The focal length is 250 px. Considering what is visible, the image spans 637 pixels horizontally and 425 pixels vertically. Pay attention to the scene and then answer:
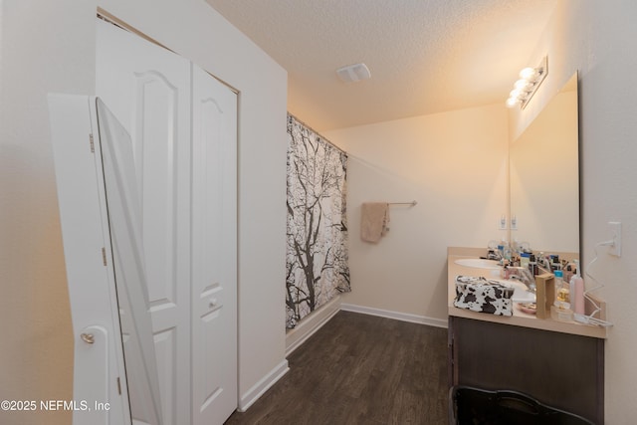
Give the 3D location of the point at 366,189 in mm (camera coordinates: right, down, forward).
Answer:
(654, -310, 3334)

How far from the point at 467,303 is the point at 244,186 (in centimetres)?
141

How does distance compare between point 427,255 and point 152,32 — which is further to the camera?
point 427,255

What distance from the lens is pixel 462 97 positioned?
2521 mm

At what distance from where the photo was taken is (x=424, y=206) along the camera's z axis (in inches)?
118

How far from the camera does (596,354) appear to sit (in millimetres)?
1005

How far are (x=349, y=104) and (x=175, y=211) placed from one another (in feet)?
7.18

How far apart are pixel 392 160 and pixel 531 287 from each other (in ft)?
6.60

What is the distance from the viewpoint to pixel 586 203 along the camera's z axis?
1.12 meters

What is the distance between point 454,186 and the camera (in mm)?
2850

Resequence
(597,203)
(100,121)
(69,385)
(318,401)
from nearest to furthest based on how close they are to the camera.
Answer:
(100,121)
(69,385)
(597,203)
(318,401)

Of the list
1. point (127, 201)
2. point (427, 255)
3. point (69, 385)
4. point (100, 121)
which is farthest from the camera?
point (427, 255)

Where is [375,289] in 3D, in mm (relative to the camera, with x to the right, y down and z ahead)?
(756, 1013, 3250)

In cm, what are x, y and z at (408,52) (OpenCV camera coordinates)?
(68, -120, 185)

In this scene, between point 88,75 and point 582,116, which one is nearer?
point 88,75

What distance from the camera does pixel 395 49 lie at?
5.96 ft

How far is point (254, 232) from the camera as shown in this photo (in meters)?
1.70

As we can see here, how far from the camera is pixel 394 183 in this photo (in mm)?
3164

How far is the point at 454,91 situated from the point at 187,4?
2302mm

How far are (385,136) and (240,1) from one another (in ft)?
7.39

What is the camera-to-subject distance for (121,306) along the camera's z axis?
55 centimetres

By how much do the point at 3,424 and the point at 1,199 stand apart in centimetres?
66

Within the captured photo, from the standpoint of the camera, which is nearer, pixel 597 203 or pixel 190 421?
pixel 597 203
